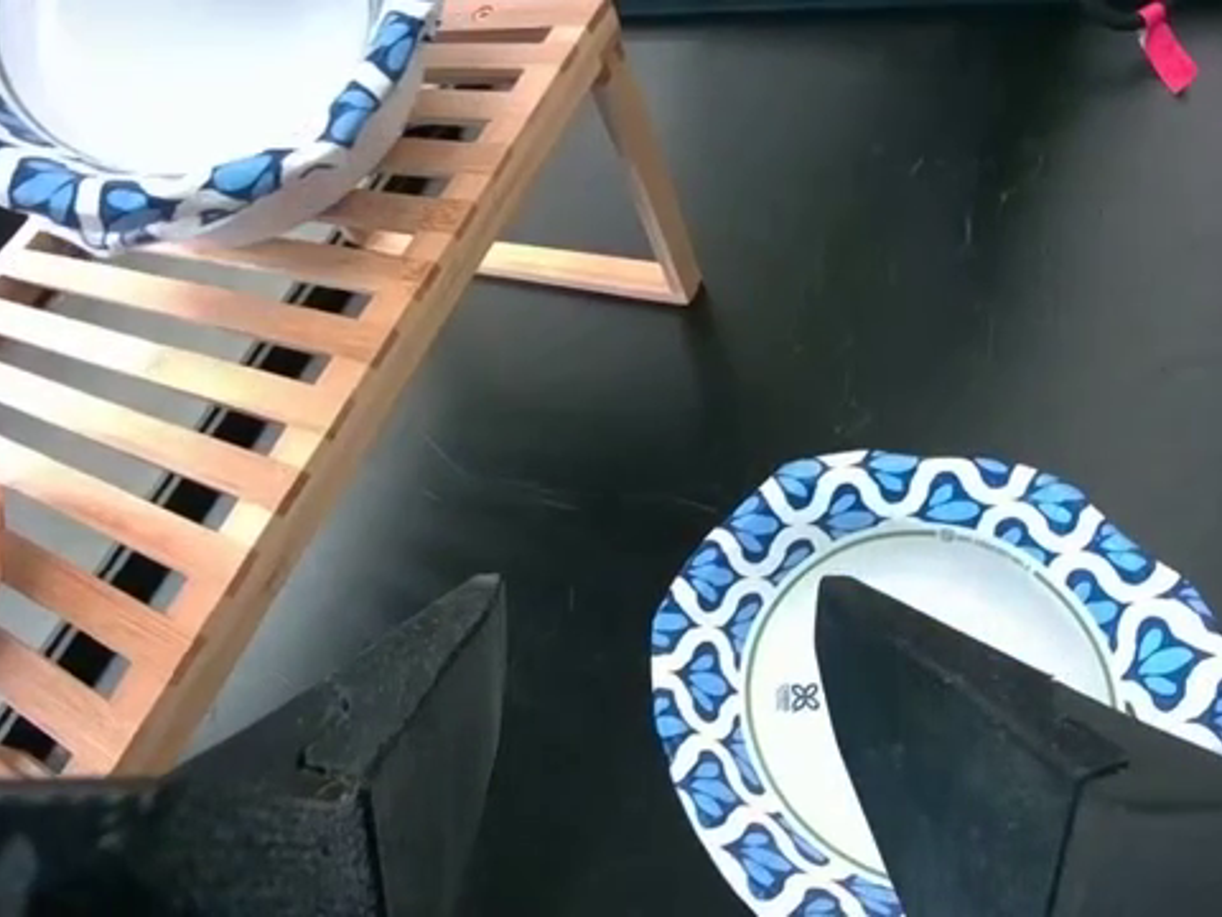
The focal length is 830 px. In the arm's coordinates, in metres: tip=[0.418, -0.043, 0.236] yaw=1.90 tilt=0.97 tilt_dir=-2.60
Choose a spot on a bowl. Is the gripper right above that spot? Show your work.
Bowl: pixel (141, 118)
Where the gripper would land: (805, 857)
Error right in the picture ≈ -0.189 m
Error up in the picture ≈ 0.226 m
Picture right, in the arm's axes = (cos(yaw), sin(yaw)) = (cos(1.90), sin(1.90)) = (-0.323, 0.946)
Picture up, in the arm's axes = (-sin(yaw), cos(yaw)) = (-0.946, -0.323)
Move = error right * picture right + error up * picture up = -0.189 * (-0.323, 0.946) + 0.226 * (-0.946, -0.323) = (-0.153, -0.252) m
Target = tip + move = (0.418, -0.043) + (-0.153, -0.252) = (0.265, -0.295) m
Length of the move = sqrt((-0.153)^2 + (-0.252)^2) = 0.295 m
Lined up (within 0.02 m)? 0.295 >= 0.02, so no
